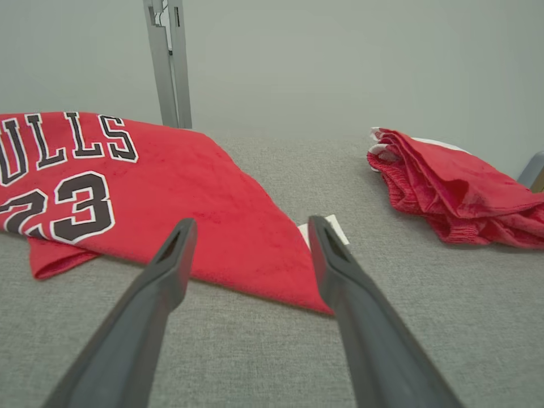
The camera sees point 75,51 at a depth of 57 cm.
Between point 32,84 and point 90,157, the one that lies farther from the camera is point 32,84.
The real-world distance between point 362,89 and point 218,100 is approximately 34 cm.
As the crow flies, point 111,178 to point 75,51 is 55 cm.
In this image, the depth of point 111,178 is roughly 24 cm.
When point 536,334 and point 362,89 are compared by camera distance, the farther is point 362,89.
The distance from the camera to point 218,100 is 67 cm.
